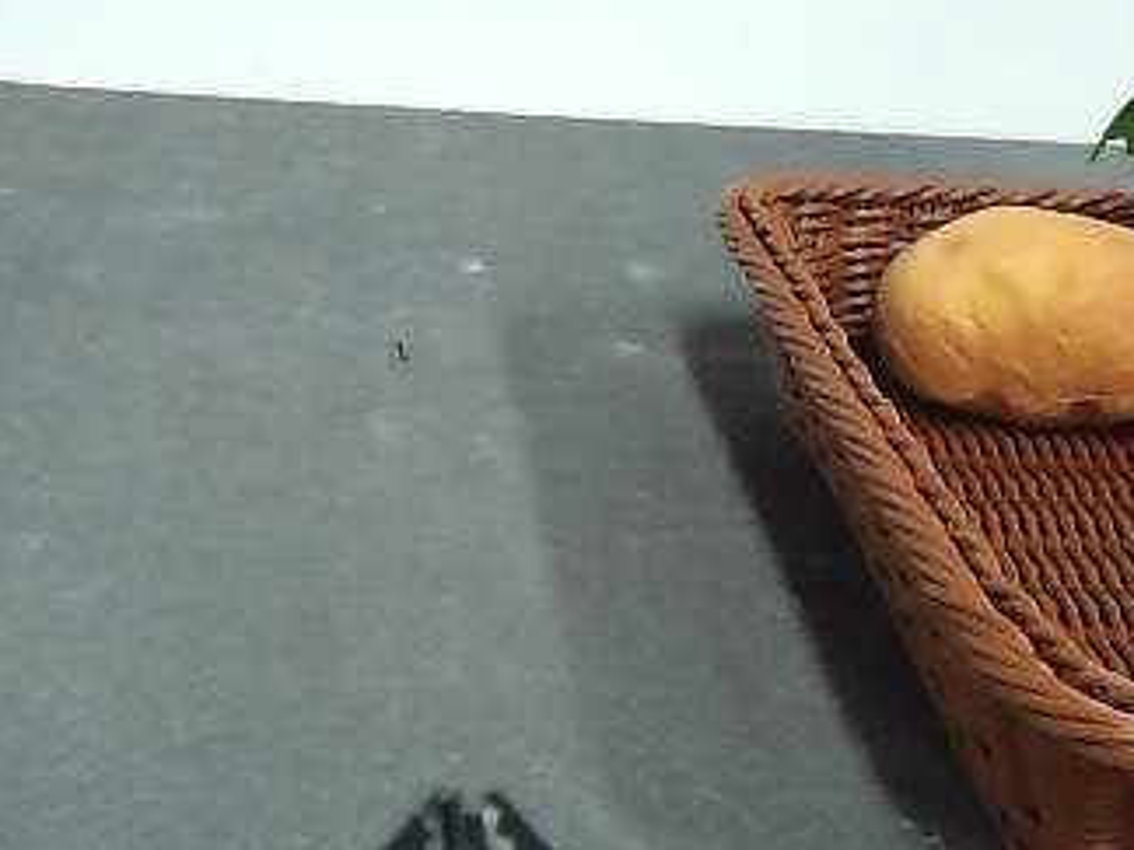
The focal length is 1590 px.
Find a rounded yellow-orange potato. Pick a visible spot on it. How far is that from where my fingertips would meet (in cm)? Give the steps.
Where the fingertips would meet: pixel (466, 847), depth ≈ 13.3 cm
Rounded yellow-orange potato: pixel (1027, 316), depth ≈ 44.2 cm
Ahead = object depth - fingertip depth = 44.2 - 13.3 = 30.9 cm
Right of the fingertips ≈ 15.5 cm
Down from the fingertips ≈ -8.5 cm
Total distance = sqrt(ahead^2 + right^2 + down^2) = sqrt(30.9^2 + 15.5^2 + (-8.5)^2) = 35.6 cm
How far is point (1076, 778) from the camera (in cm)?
28.4
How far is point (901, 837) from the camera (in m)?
0.327
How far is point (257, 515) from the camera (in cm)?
41.6
